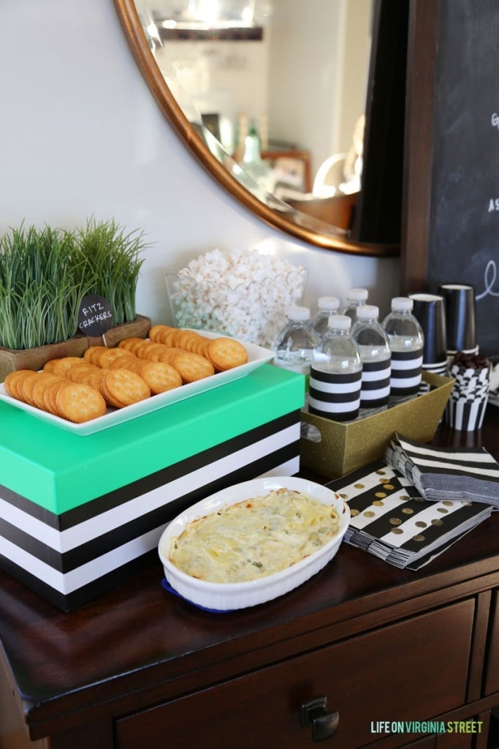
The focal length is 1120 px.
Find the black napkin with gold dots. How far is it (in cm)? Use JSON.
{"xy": [402, 516], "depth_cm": 131.2}
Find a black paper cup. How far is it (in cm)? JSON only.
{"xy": [432, 326], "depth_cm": 160.6}
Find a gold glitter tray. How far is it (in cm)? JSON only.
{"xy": [370, 431], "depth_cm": 141.9}
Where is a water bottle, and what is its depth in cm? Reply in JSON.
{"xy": [372, 360], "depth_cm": 144.9}
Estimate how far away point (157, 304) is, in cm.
158.1
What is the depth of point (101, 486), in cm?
116.1
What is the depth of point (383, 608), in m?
1.220
